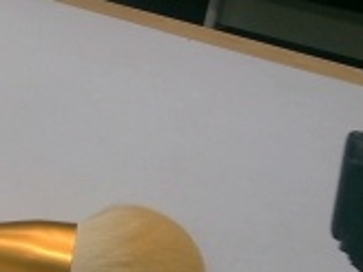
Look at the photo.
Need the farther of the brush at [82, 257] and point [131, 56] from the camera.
My answer is point [131, 56].
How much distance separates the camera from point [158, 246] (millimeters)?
Approximately 185 mm.
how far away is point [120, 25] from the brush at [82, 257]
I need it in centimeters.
I'd say 32.0 cm.
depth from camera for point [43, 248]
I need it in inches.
7.3 in or so.
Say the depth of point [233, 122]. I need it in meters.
Roughly 0.345 m.
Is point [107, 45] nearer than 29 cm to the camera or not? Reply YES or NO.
NO.
